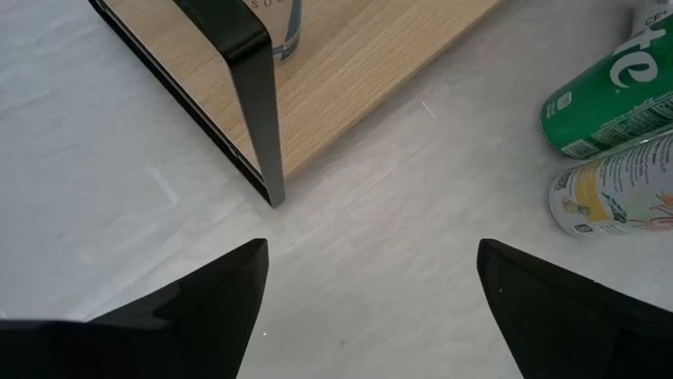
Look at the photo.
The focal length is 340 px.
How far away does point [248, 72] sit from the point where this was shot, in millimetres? Looks like 73 millimetres.
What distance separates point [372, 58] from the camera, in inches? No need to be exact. It's 9 inches away.
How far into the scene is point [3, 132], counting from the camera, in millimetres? It's roughly 223 millimetres from the lens.
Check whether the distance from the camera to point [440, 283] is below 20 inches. yes
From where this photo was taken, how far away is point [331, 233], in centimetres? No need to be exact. I'd say 24 centimetres.
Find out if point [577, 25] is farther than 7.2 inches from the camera yes
